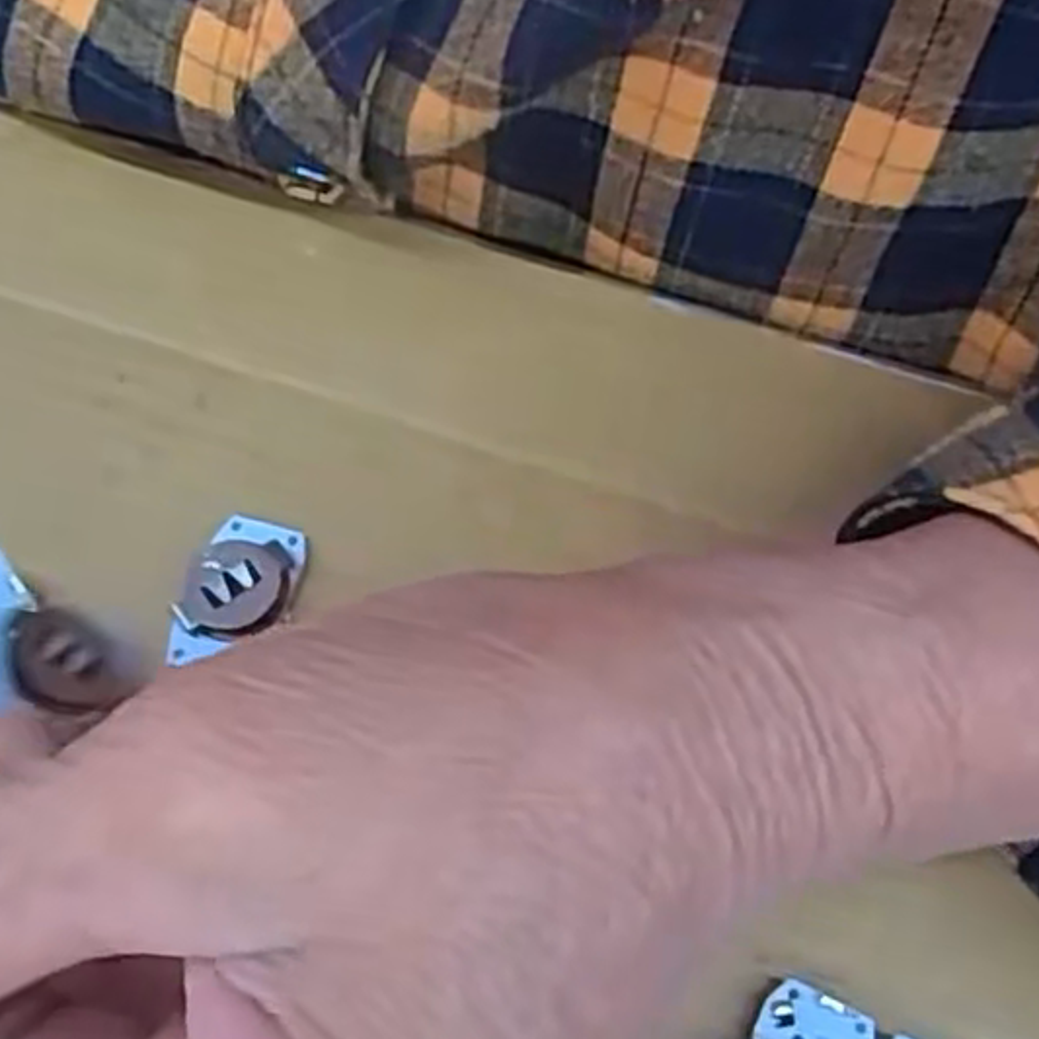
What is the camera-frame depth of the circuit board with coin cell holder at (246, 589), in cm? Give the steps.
Edges: (243, 514), (181, 665)
Actual size across the line of sight ≈ 2.9 cm
Size in the image = √((243 - 181)² + (665 - 514)²) = 163 px
Focal length ≈ 1290 px
Distance = focal length · actual size / size in the image = 1290 · 2.9 / 163 = 23.0 cm
